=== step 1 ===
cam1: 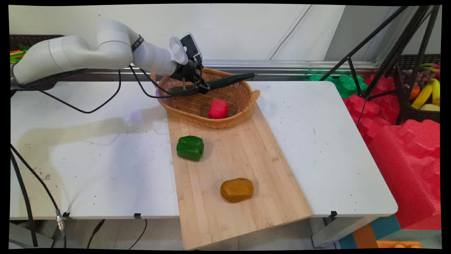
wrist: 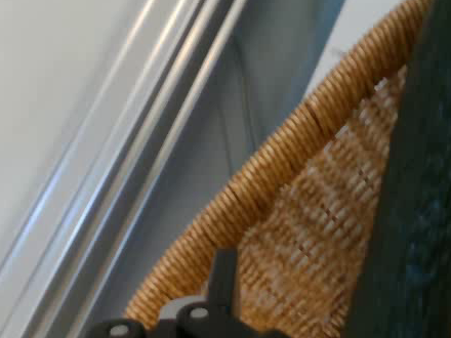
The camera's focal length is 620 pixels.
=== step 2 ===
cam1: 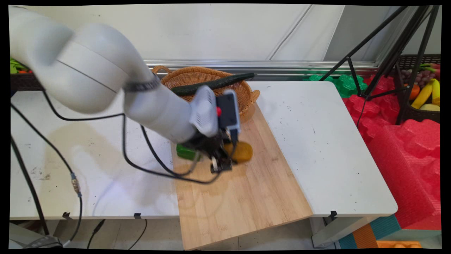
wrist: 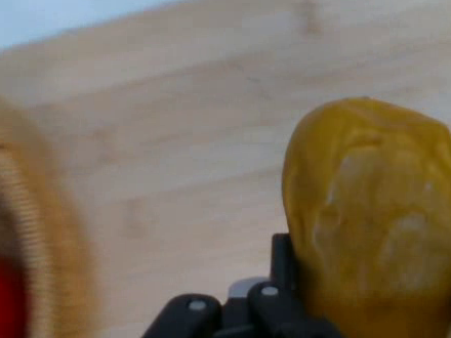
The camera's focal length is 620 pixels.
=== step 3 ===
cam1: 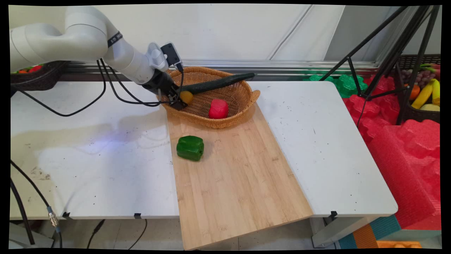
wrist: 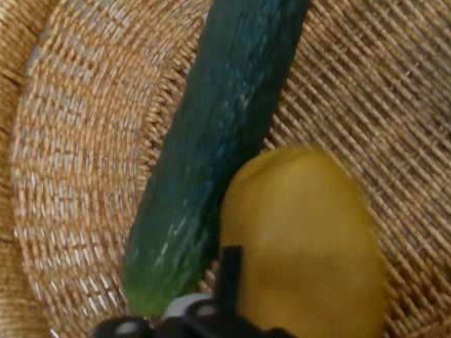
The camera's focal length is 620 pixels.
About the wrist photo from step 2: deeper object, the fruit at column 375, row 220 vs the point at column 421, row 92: point at column 421, row 92
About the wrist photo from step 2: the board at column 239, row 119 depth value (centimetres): 37.3
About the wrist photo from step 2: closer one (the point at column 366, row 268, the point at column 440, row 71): point at column 366, row 268
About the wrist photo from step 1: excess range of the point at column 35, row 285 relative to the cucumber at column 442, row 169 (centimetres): 21.5
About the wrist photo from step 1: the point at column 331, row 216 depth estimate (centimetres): 27.0
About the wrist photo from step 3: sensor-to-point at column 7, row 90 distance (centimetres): 29.0
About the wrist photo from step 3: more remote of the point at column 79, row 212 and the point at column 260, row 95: point at column 79, row 212
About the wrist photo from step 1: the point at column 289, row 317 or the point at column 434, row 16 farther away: point at column 289, row 317
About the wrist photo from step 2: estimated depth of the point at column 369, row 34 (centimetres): 36.0
